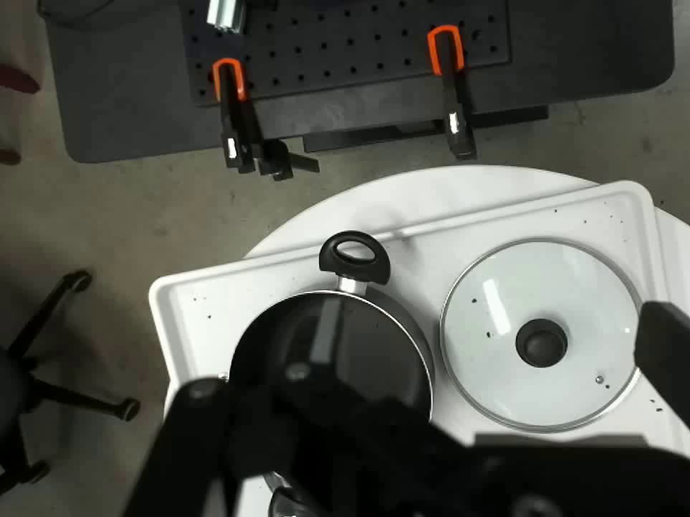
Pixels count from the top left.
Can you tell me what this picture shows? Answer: Seen from above, a dark pot and a glass lid sit on a white tray on a round white table, next to a dark table with clamps on it and partly hidden by a blurry black gripper.
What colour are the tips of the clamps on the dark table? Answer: The clamp tips are orange.
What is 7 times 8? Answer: It's 56.
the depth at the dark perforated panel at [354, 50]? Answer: 1.6 feet
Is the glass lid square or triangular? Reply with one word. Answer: Round
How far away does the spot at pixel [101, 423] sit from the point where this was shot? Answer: 6.1 feet
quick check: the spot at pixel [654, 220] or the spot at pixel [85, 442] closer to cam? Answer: the spot at pixel [654, 220]
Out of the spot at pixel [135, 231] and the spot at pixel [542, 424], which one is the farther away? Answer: the spot at pixel [135, 231]
